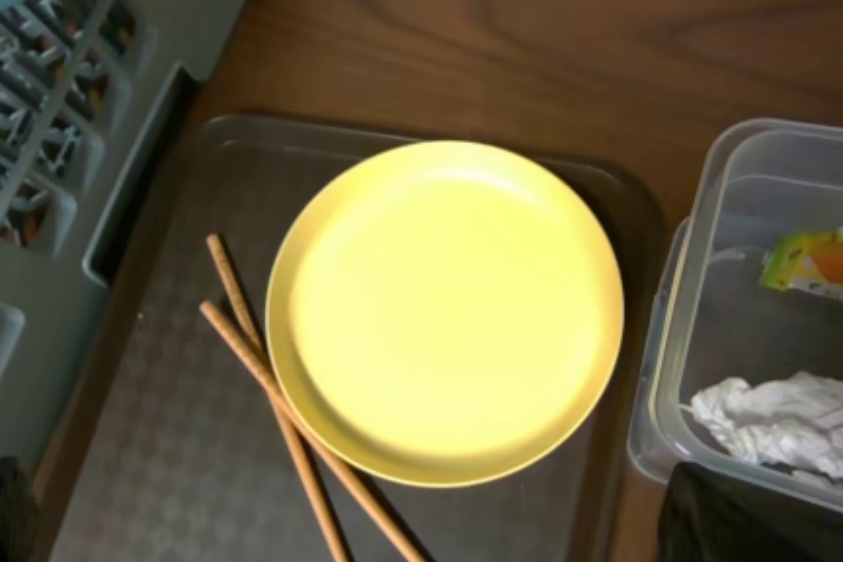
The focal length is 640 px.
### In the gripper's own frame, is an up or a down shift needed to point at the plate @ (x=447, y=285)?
It's down.

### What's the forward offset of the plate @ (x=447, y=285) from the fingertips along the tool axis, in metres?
Estimated 0.25m.

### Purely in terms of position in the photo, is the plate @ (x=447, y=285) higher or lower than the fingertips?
In the photo, the plate @ (x=447, y=285) appears higher than the fingertips.

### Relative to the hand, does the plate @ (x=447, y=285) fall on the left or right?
The answer is right.

